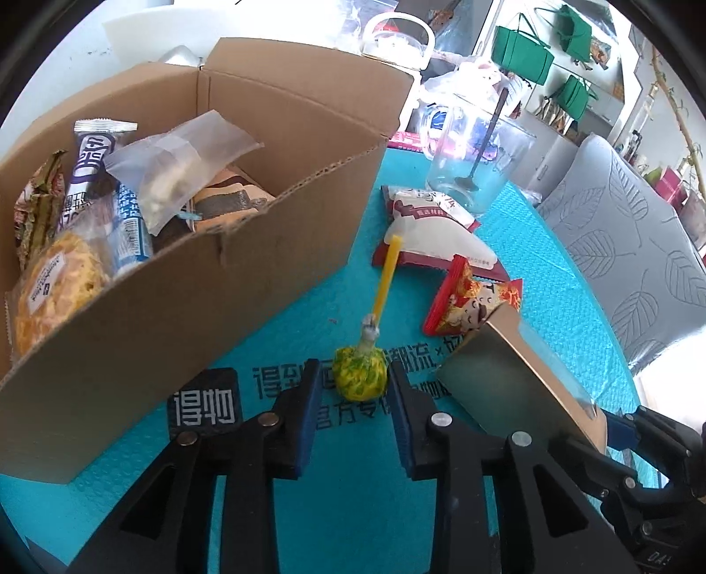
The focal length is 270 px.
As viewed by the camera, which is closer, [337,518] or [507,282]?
[337,518]

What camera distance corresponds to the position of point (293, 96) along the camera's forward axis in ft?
0.409

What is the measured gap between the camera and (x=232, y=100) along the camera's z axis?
15.8 cm

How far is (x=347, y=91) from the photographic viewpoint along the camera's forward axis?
11.0 centimetres

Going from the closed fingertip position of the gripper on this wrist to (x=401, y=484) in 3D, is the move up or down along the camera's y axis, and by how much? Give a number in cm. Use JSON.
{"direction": "down", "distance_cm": 5.1}

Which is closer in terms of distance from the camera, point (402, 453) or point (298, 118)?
point (402, 453)

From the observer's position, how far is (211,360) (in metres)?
0.113

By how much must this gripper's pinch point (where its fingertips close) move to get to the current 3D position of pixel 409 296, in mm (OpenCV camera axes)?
(37, -36, 38)

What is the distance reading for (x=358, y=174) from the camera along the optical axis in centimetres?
10.0

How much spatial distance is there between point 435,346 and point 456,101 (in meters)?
0.198

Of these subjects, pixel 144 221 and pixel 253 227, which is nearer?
pixel 253 227

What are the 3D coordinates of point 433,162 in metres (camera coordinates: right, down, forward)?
(0.079, -0.132, 0.231)

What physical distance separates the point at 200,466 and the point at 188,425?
2.15 inches

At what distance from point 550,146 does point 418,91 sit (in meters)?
1.775

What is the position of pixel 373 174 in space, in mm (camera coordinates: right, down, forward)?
(10, -57, 114)

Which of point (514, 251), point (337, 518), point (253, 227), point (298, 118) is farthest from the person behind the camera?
point (514, 251)

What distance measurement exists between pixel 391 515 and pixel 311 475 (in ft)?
0.137

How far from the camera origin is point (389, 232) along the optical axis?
173mm

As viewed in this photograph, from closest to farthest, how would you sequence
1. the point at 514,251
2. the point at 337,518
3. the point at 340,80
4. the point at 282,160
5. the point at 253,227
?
the point at 253,227 → the point at 337,518 → the point at 340,80 → the point at 282,160 → the point at 514,251

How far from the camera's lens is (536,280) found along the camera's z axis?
0.713 feet

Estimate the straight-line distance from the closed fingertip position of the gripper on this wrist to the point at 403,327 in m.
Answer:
0.043

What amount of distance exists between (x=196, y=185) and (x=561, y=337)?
294mm

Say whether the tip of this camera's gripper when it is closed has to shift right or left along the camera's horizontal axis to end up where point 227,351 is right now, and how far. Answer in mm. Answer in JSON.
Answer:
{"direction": "left", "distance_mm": 61}

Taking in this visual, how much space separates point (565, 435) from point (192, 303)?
0.521ft

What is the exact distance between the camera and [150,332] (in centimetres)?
6.2

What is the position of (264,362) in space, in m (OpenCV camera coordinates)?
(-0.042, 0.031, 0.126)

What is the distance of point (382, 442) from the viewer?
0.375ft
